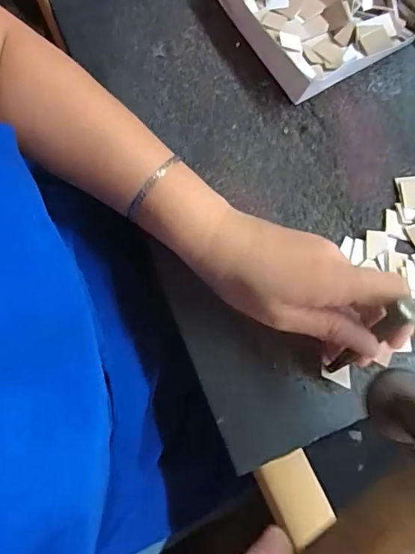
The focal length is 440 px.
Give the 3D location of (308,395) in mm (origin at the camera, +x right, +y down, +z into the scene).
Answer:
(65, 74, 354)

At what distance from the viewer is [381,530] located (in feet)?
0.793

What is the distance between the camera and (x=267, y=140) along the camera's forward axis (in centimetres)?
35.3

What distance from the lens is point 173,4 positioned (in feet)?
1.149

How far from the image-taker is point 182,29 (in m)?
0.344

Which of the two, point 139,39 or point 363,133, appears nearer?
point 139,39

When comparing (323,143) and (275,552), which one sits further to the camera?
(323,143)

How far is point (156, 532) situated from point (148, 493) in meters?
0.051

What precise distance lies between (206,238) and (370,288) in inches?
3.86

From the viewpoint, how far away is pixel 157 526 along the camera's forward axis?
0.469 metres

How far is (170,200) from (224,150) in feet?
0.286

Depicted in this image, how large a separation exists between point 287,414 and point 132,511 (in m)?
0.170

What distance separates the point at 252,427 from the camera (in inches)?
13.73

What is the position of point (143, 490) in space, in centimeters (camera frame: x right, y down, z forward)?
(-6.2, 17.2, 43.0)

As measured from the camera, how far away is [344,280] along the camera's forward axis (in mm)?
280

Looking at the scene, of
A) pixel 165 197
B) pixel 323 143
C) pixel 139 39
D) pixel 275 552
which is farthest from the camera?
pixel 323 143

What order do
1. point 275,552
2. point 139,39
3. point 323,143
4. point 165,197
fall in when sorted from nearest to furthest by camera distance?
point 275,552 → point 165,197 → point 139,39 → point 323,143

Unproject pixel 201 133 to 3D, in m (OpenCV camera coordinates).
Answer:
(-0.006, -0.120, 0.345)

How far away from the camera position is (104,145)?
0.272m

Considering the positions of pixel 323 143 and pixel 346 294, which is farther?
pixel 323 143

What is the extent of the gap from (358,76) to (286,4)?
87 millimetres

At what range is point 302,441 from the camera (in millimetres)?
352

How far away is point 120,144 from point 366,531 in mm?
235
